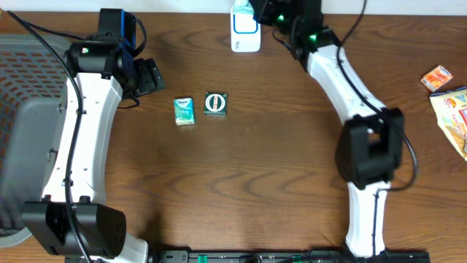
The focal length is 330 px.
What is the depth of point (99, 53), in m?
0.476
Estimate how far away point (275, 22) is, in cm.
74.6
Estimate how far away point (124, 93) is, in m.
0.630
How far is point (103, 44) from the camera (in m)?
0.485
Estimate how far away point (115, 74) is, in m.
0.480
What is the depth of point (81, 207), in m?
0.400
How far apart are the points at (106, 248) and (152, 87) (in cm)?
33.0
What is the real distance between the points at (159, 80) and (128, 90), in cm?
8.7
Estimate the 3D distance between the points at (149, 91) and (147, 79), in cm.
2.5
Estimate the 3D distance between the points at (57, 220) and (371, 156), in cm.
48.5
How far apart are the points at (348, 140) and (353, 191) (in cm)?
12.1
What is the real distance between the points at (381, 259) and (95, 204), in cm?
56.7
